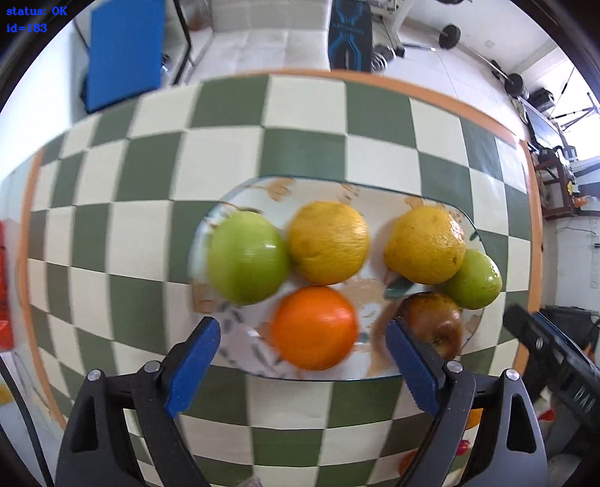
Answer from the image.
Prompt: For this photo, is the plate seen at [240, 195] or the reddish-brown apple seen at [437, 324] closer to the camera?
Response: the reddish-brown apple

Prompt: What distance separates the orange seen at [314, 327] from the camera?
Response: 14.0 centimeters

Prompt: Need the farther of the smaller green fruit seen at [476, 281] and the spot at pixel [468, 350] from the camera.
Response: the spot at pixel [468, 350]

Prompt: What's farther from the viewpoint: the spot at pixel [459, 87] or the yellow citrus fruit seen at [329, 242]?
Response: the spot at pixel [459, 87]

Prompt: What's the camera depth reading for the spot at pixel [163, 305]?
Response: 18.1 centimeters

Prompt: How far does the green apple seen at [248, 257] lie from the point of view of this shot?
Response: 13.4 centimeters

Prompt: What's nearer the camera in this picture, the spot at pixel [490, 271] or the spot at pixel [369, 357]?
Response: the spot at pixel [490, 271]

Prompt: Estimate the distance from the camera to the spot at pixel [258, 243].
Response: 13.6 centimeters

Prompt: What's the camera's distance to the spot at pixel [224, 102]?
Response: 18.6 centimeters

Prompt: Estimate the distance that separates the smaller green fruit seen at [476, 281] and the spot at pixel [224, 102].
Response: 28.4 centimeters

